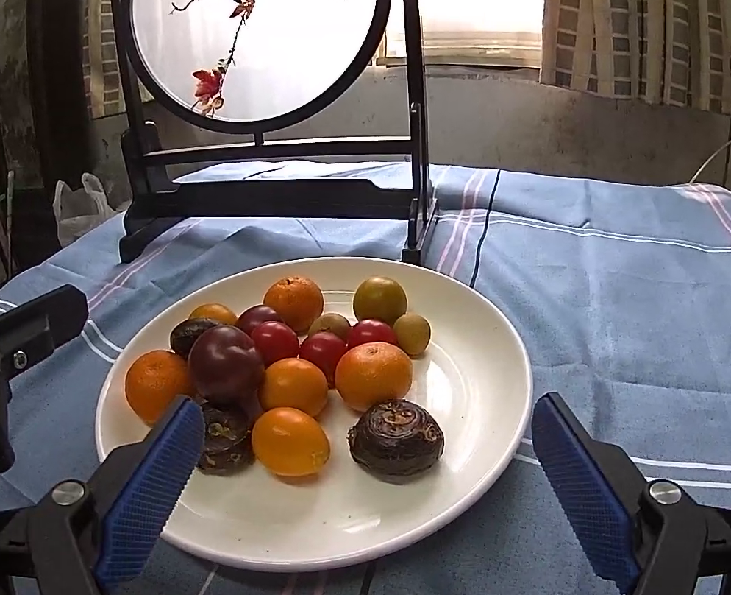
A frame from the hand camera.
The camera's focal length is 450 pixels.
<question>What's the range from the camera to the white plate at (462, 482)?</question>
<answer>About 18.9 centimeters</answer>
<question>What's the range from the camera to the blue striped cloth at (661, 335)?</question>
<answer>About 29.0 centimeters</answer>
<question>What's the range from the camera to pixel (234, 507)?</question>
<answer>About 20.4 centimeters</answer>
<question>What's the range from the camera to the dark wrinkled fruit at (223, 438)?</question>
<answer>About 21.9 centimeters</answer>
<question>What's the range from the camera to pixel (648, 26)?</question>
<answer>About 63.6 centimeters</answer>
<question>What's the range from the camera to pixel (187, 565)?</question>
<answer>About 17.9 centimeters</answer>
